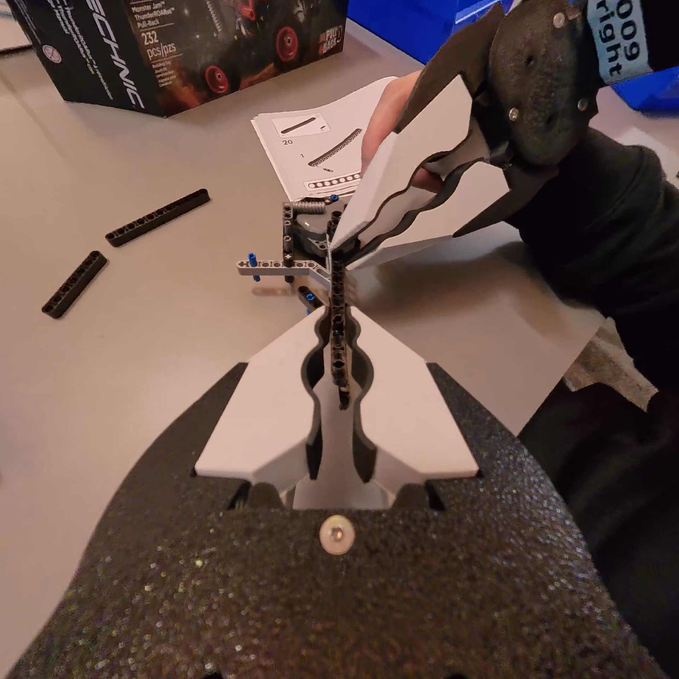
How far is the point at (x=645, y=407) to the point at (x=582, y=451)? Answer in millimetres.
1377 mm
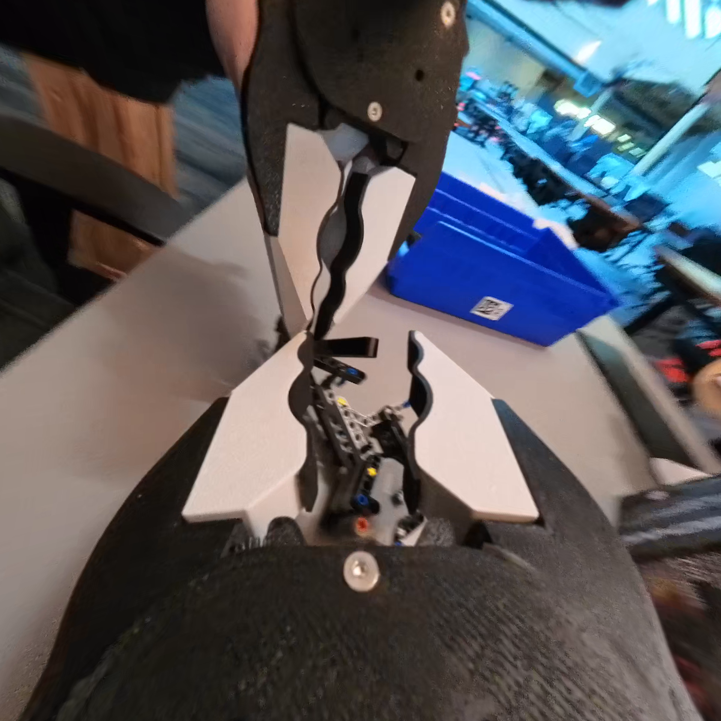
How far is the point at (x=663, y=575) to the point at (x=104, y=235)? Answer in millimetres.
1122 mm
